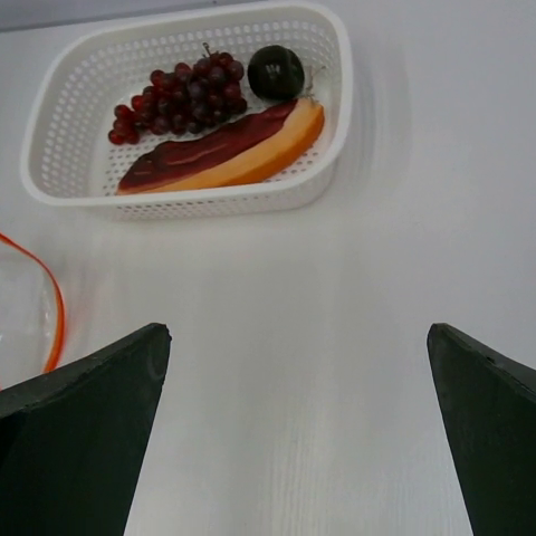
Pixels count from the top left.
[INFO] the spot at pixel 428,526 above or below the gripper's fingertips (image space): below
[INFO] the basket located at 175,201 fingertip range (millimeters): 303
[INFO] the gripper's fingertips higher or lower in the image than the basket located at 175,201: lower
